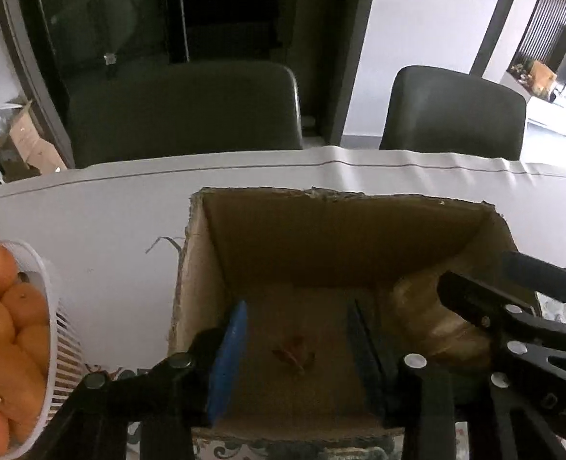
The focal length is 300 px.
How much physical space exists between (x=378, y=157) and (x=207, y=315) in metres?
0.355

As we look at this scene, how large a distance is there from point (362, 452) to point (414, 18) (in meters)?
1.373

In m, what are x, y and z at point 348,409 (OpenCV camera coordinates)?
(0.059, 0.167, 0.236)

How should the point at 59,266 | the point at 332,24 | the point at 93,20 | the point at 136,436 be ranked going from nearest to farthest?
the point at 136,436, the point at 59,266, the point at 93,20, the point at 332,24

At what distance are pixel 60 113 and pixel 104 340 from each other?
153.1 centimetres

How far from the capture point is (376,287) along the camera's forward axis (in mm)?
303

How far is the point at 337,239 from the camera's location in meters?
0.233

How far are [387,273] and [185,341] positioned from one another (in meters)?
0.207

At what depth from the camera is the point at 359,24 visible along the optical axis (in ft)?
3.103

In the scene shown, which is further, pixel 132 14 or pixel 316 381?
pixel 132 14

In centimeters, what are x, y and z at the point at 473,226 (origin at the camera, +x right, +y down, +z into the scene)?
(16.1, -0.3, 21.5)

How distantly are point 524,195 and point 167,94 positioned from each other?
634 millimetres

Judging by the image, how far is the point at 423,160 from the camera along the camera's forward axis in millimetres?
442

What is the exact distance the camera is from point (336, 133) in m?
1.438

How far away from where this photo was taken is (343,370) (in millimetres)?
259

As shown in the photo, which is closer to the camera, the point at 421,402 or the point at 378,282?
the point at 421,402

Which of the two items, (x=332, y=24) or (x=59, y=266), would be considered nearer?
(x=59, y=266)

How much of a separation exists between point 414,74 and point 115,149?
0.508 metres

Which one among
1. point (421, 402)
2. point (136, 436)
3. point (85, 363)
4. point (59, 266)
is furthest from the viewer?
point (59, 266)

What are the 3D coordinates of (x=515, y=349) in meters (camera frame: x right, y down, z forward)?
(0.071, 0.037, 0.065)

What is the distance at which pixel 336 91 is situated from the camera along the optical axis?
1.284 metres

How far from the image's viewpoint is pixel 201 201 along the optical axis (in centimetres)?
19.1

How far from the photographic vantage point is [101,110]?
1.198 feet
